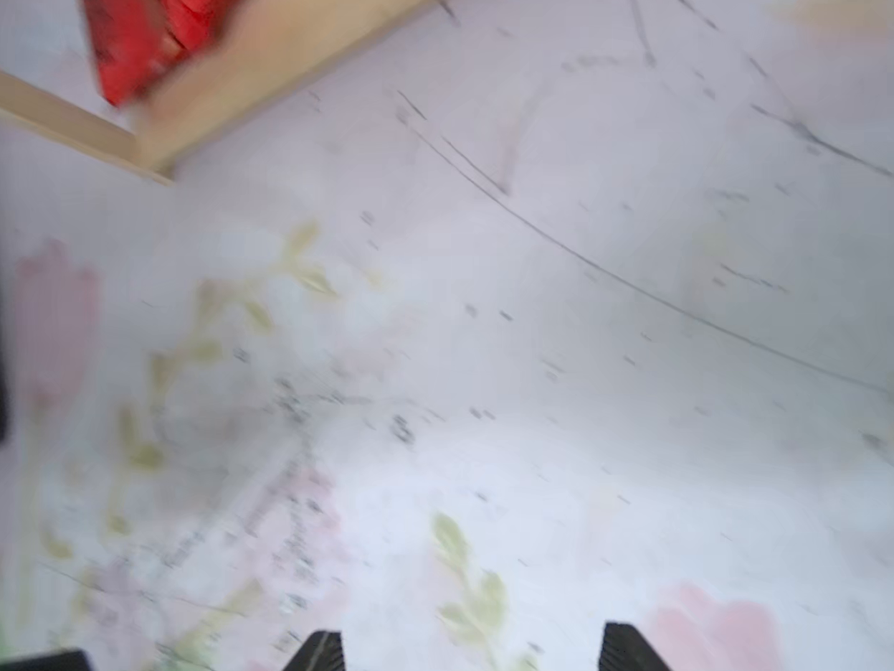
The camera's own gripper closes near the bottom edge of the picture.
* **forward reach from fingertips to the red pouch at x=136, y=49:** 22.7 cm
* **Cam view up-or-down from the gripper's centerline for the red pouch at x=136, y=49:** Up
* **the red pouch at x=136, y=49 left-right offset from the jaws:** 17.2 cm to the left
